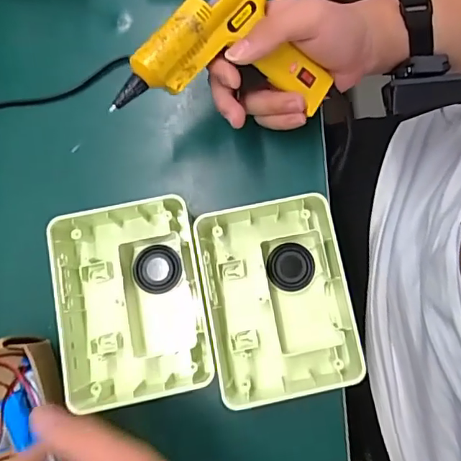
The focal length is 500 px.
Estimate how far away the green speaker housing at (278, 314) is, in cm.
38.6
